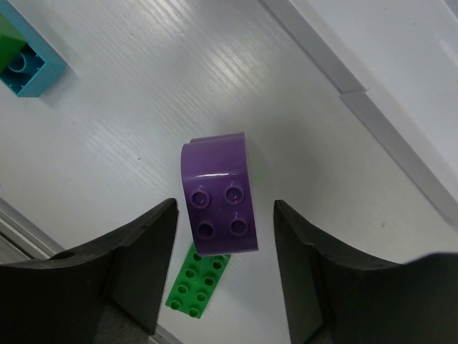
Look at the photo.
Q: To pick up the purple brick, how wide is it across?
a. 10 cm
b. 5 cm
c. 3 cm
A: c
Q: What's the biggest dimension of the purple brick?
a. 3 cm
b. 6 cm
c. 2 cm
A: b
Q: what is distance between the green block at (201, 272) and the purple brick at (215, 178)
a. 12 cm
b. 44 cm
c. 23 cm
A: a
